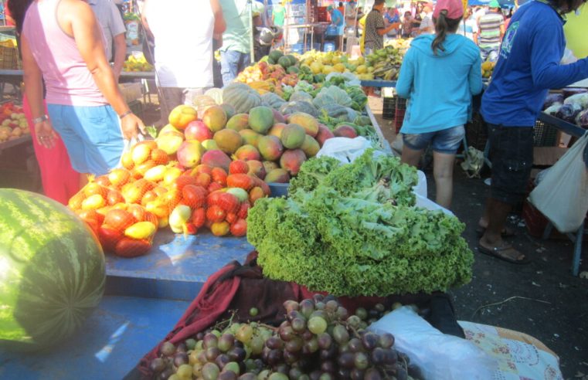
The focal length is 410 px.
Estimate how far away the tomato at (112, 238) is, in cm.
198.4
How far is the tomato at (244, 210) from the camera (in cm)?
225.4
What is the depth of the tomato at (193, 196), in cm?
219.3
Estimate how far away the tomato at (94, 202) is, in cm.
214.1
